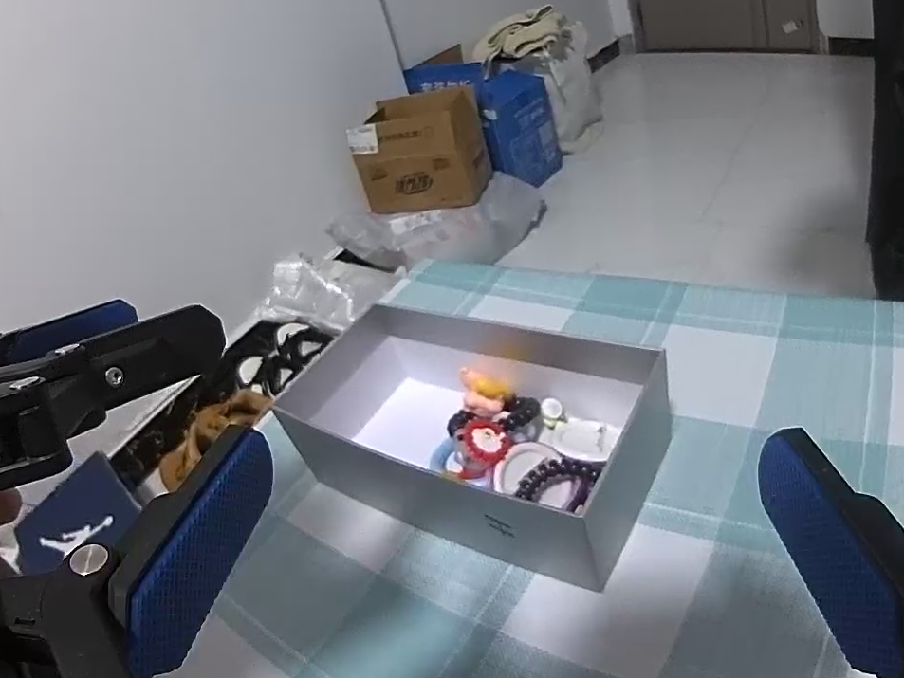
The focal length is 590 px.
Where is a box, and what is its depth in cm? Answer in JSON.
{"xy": [368, 414], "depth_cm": 34.8}
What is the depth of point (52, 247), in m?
0.782
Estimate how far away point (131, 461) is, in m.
0.896
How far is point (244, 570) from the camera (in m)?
0.260
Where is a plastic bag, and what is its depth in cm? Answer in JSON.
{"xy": [484, 230], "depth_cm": 124.1}
